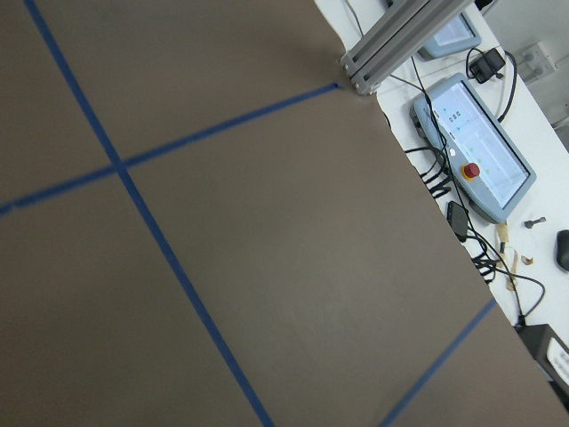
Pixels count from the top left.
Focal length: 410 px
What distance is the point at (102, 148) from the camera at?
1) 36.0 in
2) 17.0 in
2
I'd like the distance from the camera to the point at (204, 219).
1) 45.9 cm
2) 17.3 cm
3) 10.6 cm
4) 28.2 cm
1
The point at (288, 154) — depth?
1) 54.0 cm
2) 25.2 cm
1
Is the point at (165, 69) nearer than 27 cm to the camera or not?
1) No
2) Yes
1
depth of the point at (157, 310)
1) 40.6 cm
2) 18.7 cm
1
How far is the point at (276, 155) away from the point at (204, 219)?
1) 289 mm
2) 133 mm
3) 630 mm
2
